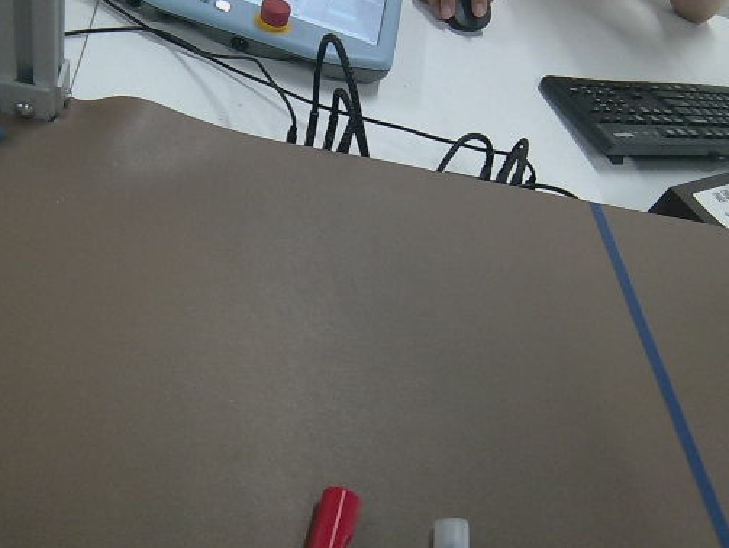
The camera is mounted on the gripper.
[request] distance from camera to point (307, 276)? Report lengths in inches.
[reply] About 15.0 in from the camera.
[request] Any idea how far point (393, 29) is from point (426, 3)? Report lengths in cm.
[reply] Somewhere around 14.6 cm.
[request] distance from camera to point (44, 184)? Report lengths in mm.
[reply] About 359 mm.
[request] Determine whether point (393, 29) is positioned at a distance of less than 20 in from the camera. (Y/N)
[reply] N
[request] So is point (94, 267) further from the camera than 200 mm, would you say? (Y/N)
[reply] Y
